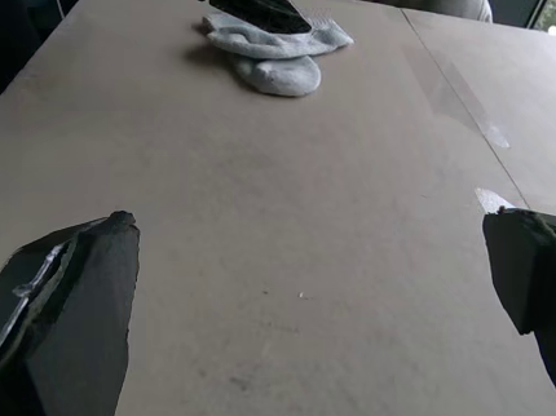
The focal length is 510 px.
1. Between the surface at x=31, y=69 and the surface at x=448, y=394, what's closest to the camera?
The surface at x=448, y=394.
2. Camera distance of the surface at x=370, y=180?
0.343 meters.
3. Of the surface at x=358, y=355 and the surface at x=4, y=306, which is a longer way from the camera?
The surface at x=358, y=355.
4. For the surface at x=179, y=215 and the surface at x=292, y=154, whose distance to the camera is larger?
The surface at x=292, y=154.
